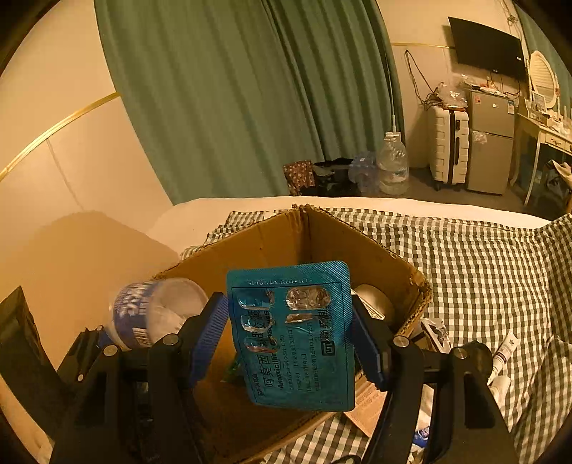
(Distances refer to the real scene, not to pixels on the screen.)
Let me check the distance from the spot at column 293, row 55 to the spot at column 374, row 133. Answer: 1042 mm
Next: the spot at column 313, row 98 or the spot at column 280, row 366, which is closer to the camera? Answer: the spot at column 280, row 366
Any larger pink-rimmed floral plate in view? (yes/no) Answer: no
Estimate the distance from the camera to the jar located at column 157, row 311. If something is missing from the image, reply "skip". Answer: 113 mm
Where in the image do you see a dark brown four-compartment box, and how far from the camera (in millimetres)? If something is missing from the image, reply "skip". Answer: skip
